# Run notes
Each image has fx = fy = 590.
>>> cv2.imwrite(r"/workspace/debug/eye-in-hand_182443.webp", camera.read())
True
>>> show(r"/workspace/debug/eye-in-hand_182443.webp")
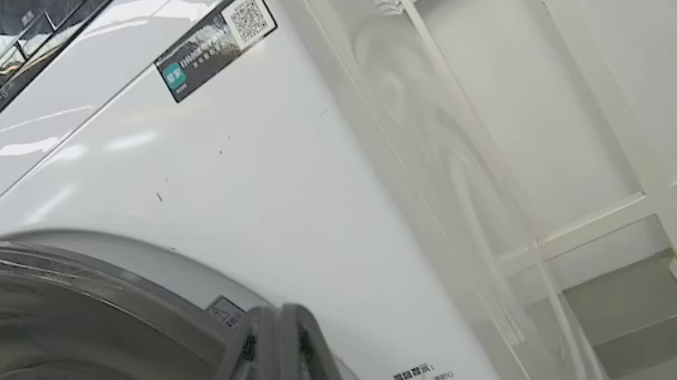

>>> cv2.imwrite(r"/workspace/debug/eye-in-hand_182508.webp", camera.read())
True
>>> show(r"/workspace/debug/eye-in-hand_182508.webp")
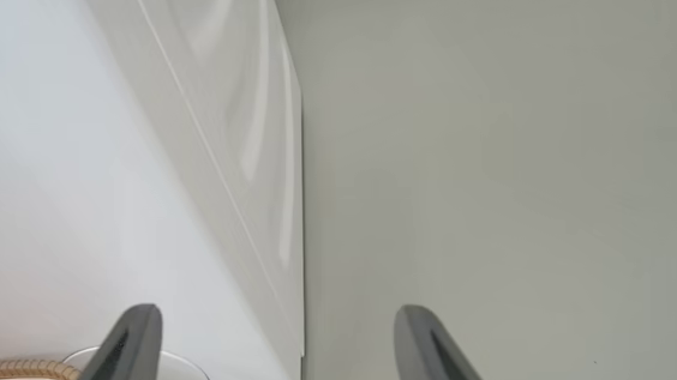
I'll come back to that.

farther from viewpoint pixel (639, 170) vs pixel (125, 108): Pixel (639, 170)
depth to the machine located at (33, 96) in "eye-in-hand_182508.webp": 24.0cm
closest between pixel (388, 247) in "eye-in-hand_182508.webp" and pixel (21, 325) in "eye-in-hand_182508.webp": Pixel (21, 325) in "eye-in-hand_182508.webp"
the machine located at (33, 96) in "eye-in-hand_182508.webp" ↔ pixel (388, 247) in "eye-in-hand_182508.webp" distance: 38.2cm
